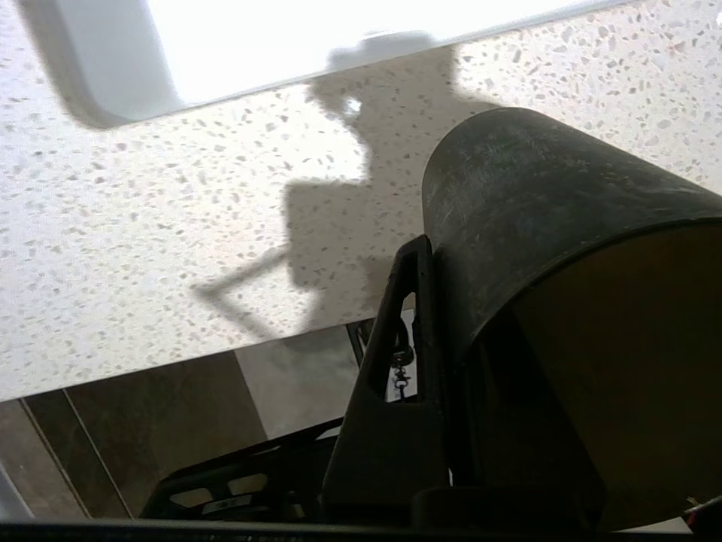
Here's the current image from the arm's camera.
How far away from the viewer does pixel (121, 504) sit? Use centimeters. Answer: roughly 80 centimeters
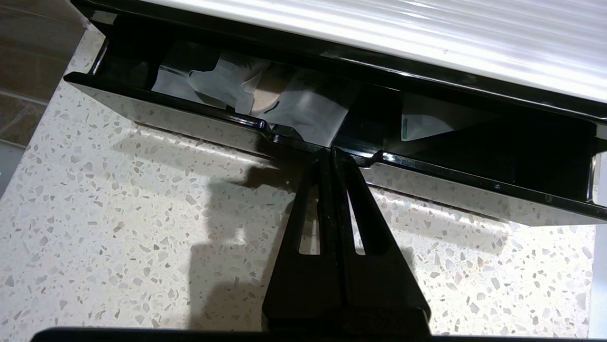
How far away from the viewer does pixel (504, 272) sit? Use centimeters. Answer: roughly 15 centimeters
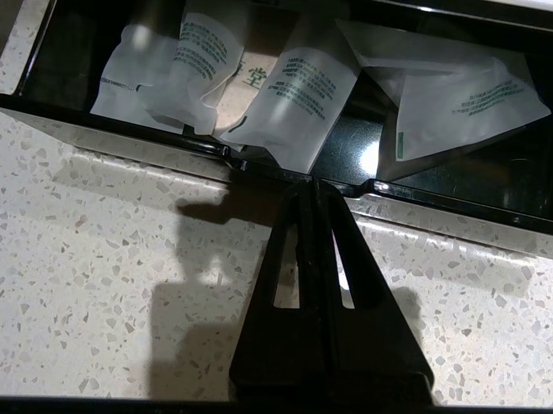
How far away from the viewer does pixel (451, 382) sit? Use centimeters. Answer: roughly 15 centimeters
